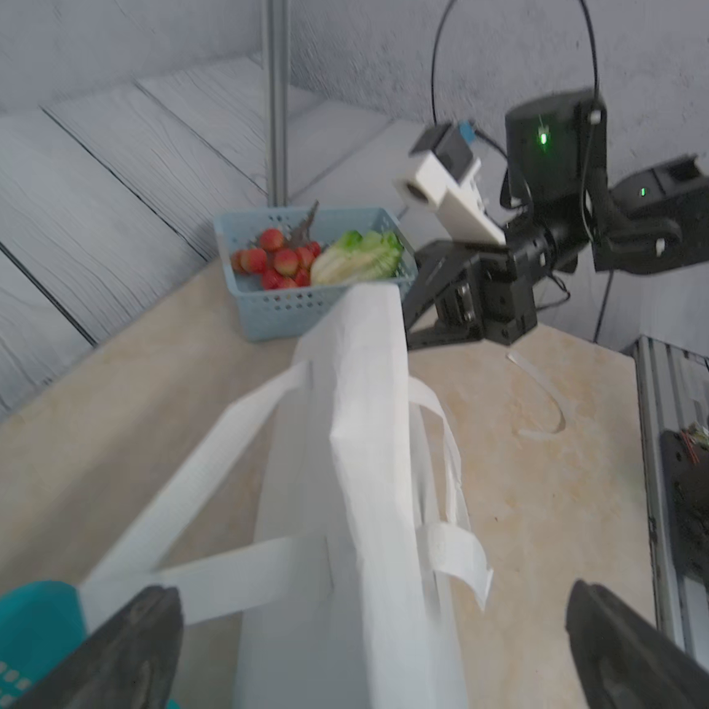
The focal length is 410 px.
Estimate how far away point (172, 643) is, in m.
0.089
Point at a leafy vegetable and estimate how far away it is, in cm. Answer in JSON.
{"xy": [360, 257], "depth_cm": 62.2}
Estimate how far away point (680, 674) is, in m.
0.064
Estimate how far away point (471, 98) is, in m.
0.627
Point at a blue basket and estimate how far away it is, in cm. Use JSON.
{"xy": [279, 313], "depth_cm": 55.6}
